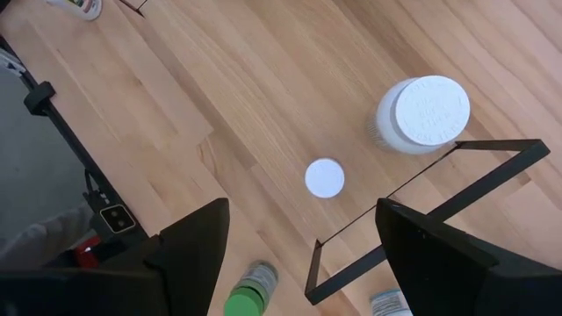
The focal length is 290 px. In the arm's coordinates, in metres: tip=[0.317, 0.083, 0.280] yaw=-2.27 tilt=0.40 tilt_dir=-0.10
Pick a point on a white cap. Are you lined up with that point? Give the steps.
White cap: at (325, 178)
Spot straight below the gripper: (331, 175)
Offset right in the picture ≈ -0.006 m
Offset up in the picture ≈ -0.004 m
Picture right, in the arm's axes = (cos(yaw), sin(yaw)) = (cos(-2.27), sin(-2.27)) = (-0.644, -0.765)
Picture up, in the arm's axes = (-sin(yaw), cos(yaw)) = (0.765, -0.644)
Move = offset right * picture right + offset up * picture up = -0.006 * (-0.644, -0.765) + (-0.004) * (0.765, -0.644) = (0.001, 0.007) m
Target = tip + move = (0.317, 0.083) + (0.001, 0.007) = (0.318, 0.090) m
Distance to move = sqrt(0.001^2 + 0.007^2) = 0.007 m
Lined up (within 0.02 m)? 0.007 < 0.02, so yes
